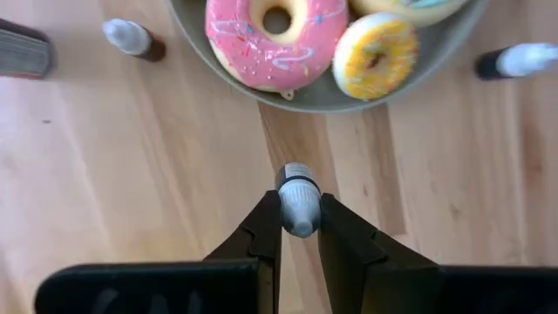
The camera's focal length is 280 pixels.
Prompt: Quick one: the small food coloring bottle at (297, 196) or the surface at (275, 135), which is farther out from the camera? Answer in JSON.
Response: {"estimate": "surface at (275, 135)"}

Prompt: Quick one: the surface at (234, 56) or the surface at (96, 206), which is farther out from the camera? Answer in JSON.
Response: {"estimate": "surface at (96, 206)"}

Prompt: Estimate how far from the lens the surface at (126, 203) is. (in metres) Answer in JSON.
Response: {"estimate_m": 0.209}

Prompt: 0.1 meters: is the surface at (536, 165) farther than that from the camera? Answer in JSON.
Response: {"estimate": true}

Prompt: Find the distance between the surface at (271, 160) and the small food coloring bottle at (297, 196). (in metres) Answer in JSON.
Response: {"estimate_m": 0.101}

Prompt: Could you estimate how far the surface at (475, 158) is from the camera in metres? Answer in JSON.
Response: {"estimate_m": 0.199}

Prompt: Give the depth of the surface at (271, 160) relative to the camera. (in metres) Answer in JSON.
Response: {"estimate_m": 0.202}

